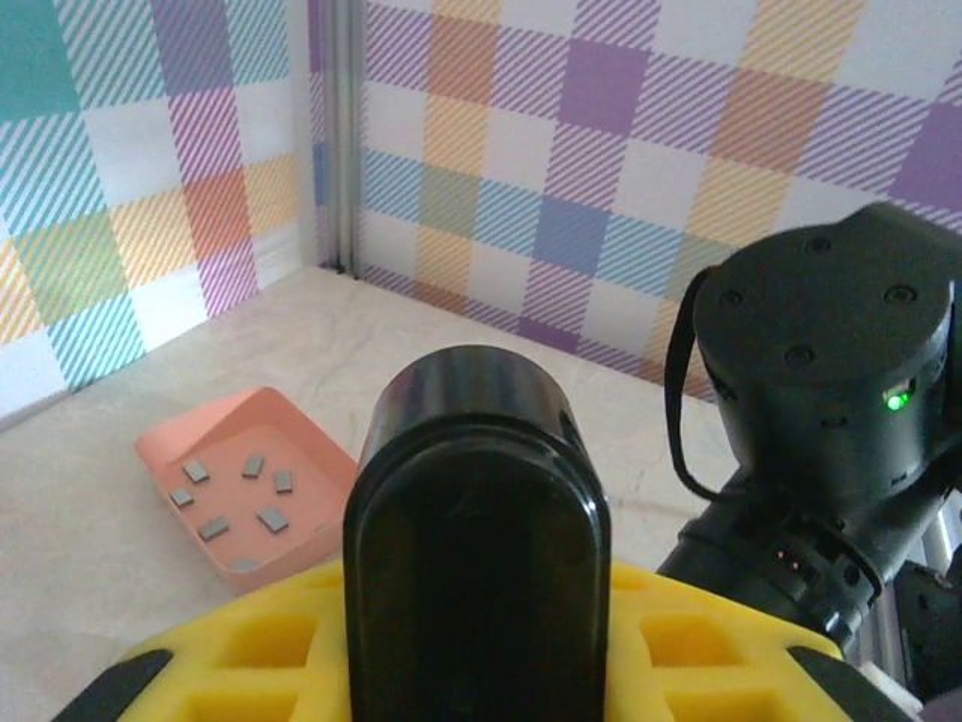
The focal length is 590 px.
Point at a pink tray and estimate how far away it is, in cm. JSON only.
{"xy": [218, 435], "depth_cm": 54.0}
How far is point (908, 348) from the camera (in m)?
0.133
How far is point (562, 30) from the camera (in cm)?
64.1
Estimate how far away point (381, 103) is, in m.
0.778
